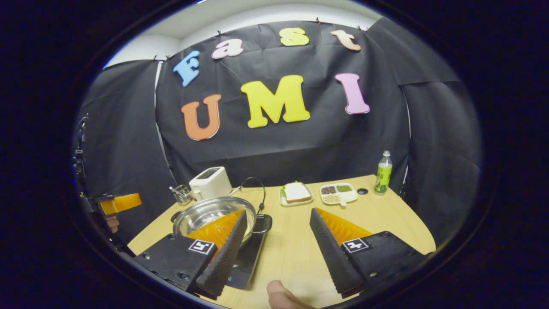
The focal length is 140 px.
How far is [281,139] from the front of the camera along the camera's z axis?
0.787 metres

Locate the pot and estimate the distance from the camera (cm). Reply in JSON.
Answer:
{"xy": [206, 212], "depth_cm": 39.9}

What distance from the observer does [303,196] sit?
0.552m

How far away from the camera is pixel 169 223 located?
0.422 metres

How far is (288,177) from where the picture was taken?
2.763 feet

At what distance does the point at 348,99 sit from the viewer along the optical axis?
2.184 ft

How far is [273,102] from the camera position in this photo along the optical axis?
2.412 feet

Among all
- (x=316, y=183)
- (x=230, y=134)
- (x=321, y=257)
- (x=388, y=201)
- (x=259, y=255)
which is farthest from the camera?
(x=230, y=134)

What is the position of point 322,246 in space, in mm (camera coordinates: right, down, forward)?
(38, 82, 85)

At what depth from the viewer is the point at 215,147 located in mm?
814

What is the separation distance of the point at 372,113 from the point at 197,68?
1.217m

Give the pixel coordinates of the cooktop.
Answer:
(246, 266)

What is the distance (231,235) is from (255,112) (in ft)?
2.485

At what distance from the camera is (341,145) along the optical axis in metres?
0.755

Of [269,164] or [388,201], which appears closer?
[388,201]

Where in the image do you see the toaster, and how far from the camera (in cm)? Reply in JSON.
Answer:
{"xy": [210, 182], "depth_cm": 56.2}

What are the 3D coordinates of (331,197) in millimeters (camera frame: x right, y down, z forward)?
(239, 193, 532)

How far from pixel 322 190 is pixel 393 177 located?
633 millimetres

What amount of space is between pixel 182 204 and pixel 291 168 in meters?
0.689

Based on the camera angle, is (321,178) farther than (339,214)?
Yes
